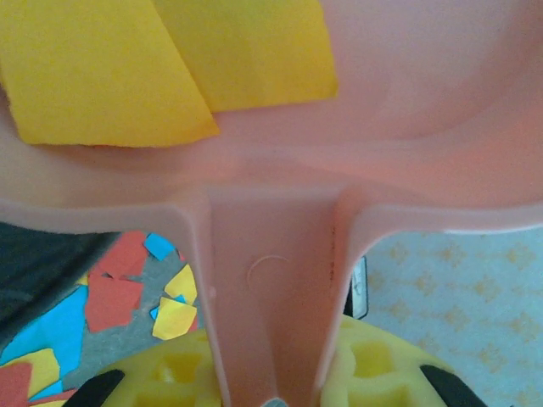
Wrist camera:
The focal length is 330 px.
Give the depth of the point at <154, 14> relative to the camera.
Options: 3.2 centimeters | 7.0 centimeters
7.0 centimeters
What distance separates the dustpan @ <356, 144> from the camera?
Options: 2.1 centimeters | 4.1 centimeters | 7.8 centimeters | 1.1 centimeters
7.8 centimeters
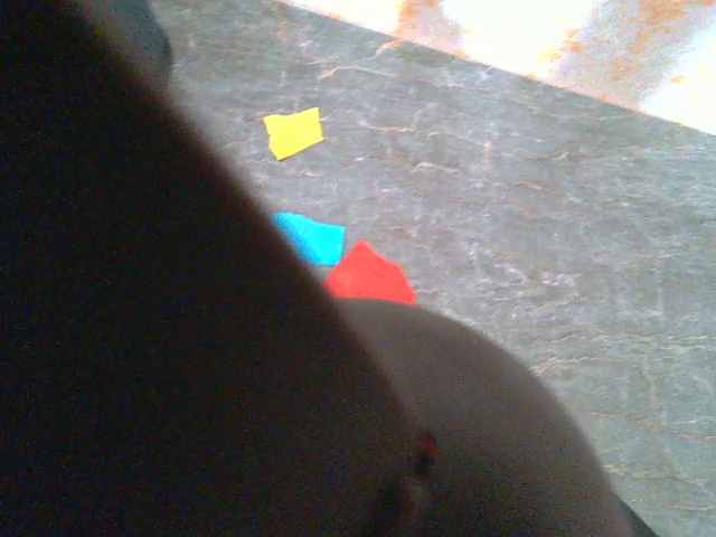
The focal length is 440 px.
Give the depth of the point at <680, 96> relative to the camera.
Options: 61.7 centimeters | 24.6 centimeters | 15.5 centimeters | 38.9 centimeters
38.9 centimeters
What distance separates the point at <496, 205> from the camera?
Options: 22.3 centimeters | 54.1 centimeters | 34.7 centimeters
34.7 centimeters
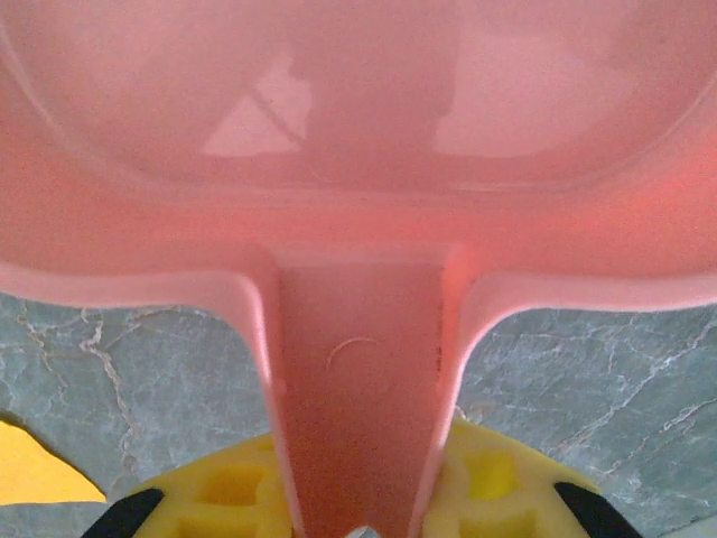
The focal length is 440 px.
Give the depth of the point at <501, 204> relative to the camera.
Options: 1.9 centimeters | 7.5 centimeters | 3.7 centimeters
7.5 centimeters
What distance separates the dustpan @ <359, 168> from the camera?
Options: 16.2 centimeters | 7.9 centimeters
7.9 centimeters
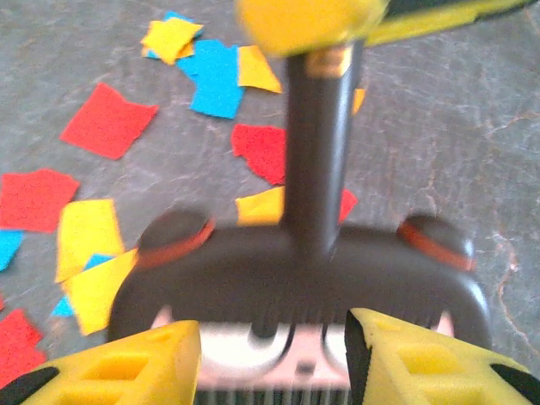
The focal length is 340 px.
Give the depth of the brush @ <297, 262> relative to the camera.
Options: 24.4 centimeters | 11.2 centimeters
11.2 centimeters
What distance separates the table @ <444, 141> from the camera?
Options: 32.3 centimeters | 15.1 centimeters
32.3 centimeters
